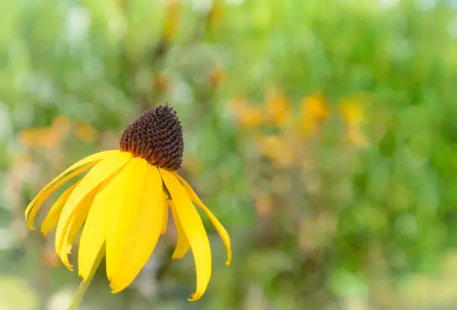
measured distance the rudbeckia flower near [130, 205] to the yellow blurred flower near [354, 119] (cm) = 61.7
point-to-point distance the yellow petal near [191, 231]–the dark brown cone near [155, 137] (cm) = 4.1
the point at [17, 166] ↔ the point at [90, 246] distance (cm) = 54.5
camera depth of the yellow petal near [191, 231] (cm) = 22.3
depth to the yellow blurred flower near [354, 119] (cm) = 81.1
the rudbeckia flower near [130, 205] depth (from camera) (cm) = 22.0
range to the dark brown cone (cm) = 24.8
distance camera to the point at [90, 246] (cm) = 21.0
